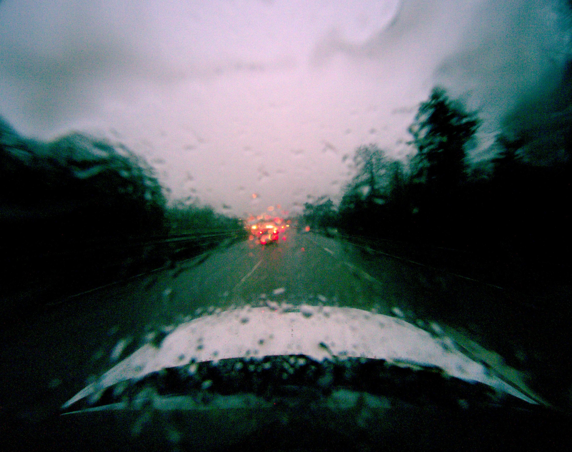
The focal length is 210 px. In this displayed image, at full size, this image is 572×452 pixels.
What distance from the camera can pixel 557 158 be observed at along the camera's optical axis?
9.97 meters

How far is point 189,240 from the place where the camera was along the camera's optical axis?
1357cm

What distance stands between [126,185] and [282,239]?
32.7 m

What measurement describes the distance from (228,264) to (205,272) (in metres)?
1.46

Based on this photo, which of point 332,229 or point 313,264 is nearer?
point 313,264

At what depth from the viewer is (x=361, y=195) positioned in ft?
124

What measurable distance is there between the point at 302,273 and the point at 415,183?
21.2m

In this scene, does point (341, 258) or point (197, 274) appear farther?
point (341, 258)

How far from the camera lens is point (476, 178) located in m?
12.7

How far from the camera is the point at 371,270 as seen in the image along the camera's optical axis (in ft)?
24.0

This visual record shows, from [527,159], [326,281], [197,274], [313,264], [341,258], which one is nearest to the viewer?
[326,281]

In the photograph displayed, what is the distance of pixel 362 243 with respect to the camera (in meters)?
19.2

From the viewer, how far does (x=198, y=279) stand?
624 cm

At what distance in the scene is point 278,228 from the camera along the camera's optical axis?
16451mm

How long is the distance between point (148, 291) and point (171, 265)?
3.87m

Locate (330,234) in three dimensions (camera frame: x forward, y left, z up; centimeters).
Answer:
(3072, -588, -143)

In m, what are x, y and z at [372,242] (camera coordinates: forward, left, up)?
(20.36, -7.82, -1.65)

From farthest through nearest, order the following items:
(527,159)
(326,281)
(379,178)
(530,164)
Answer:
(379,178) → (527,159) → (530,164) → (326,281)

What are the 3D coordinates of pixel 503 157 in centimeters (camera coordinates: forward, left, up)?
(1155, -1152, 355)

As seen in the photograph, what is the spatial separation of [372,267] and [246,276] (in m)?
4.64

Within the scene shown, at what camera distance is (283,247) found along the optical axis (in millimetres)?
16440

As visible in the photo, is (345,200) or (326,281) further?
(345,200)

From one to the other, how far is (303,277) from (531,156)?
49.7 feet
